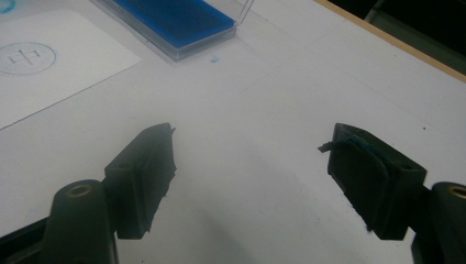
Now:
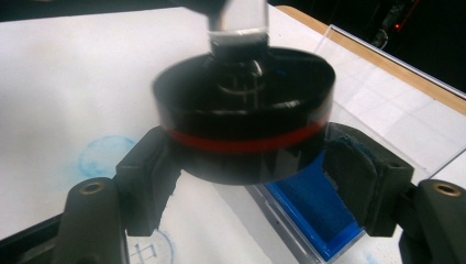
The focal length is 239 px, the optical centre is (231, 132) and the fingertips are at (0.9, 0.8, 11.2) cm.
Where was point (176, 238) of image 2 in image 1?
[58, 47]
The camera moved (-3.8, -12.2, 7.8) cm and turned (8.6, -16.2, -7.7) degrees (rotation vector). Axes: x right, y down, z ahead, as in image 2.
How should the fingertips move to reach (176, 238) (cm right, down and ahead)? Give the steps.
In image 1: (58, 47)
Lens distortion: small
With the camera's turn undone = (58, 47) rotated by (-8.6, 16.2, 7.7) degrees = (158, 80)
Disparity in y = 80 − 238 = -158 px
Pixels from centre = 80 − 132 = -52 px
Depth = (focal length × move down − pixels from centre × move ahead) ÷ disparity = (239 × (-12.2) − (-52) × 7.8) ÷ (-158) = (-2915.8 − (-405.6)) ÷ (-158) = -2510.2 ÷ (-158) = 15.9 cm
Right of the camera = (x − centre x) × depth ÷ focal length = (176 − 231) × 15.9 ÷ 239 = -3.7 cm
Down from the camera = (y − centre y) × depth ÷ focal length = (238 − 132) × 15.9 ÷ 239 = 7.1 cm
From the fingertips = (right, down, depth) − fingertips = (-3.7, 7.1, 15.9) − (0.9, 0.8, 11.2) = (-4.6, 6.3, 4.7) cm
Between the fingers? no
